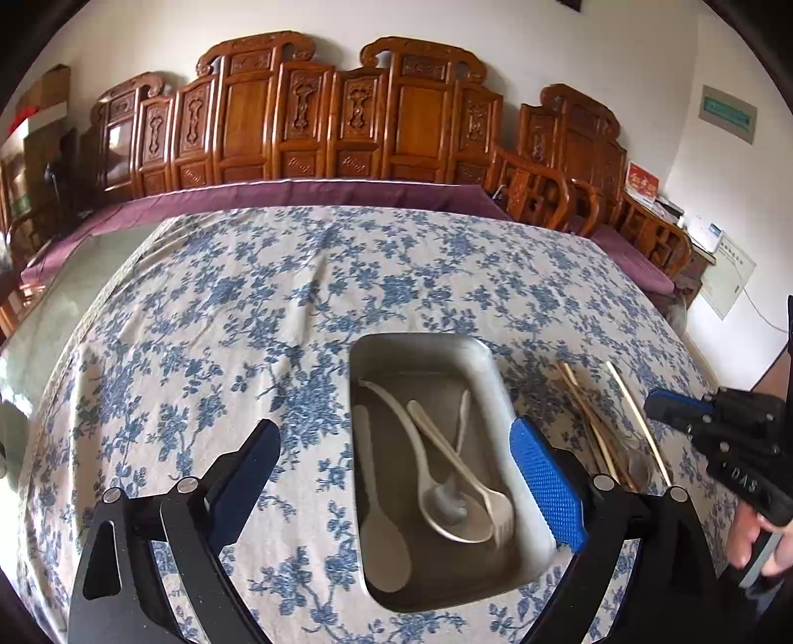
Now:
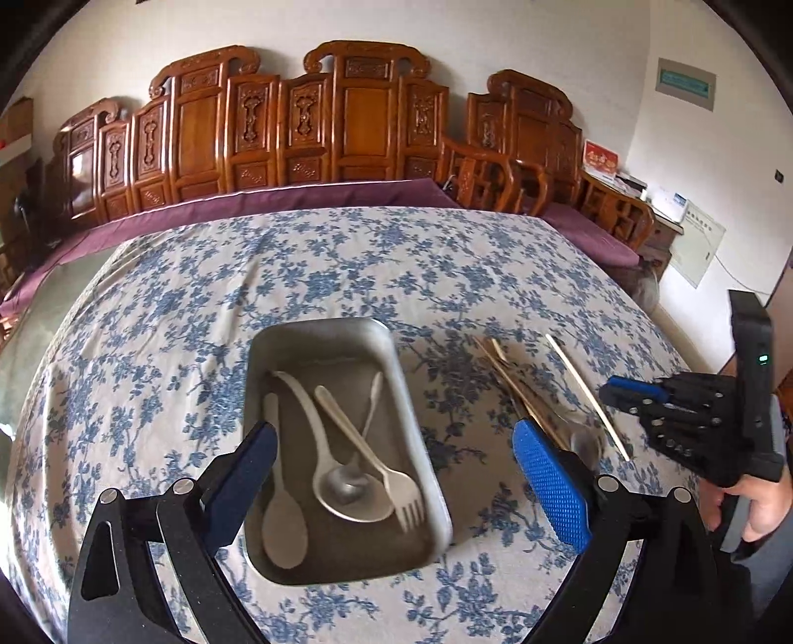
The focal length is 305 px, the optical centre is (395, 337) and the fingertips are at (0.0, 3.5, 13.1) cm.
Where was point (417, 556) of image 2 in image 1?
[504, 571]
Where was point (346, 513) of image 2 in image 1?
[456, 535]
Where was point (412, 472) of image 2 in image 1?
[507, 492]
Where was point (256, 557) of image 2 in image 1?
[364, 583]
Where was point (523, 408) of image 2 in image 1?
[592, 432]
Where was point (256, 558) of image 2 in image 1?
[364, 584]
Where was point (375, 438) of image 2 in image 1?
[467, 456]
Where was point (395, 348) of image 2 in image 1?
[495, 368]
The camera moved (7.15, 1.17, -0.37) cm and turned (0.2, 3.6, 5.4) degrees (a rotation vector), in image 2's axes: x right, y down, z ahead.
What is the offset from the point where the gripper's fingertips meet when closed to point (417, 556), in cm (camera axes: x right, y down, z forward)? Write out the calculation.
In image 1: (504, 571)
Lens distortion: too large to triangulate
Estimated depth ≈ 17.8 cm
Right of the camera ≈ 1.5 cm
Down from the camera ≈ 15.7 cm
Offset = (right, down, depth) - fingertips = (1.5, 15.7, 17.8) - (0.0, 3.5, 13.1) = (1.5, 12.2, 4.7) cm
Between the fingers? no
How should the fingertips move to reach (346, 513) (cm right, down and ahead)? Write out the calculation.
In image 1: (456, 535)
Lens distortion: too large to triangulate
Estimated depth ≈ 16.8 cm
Right of the camera ≈ -3.1 cm
Down from the camera ≈ 11.1 cm
Offset = (right, down, depth) - fingertips = (-3.1, 11.1, 16.8) - (0.0, 3.5, 13.1) = (-3.1, 7.6, 3.7) cm
Between the fingers? no
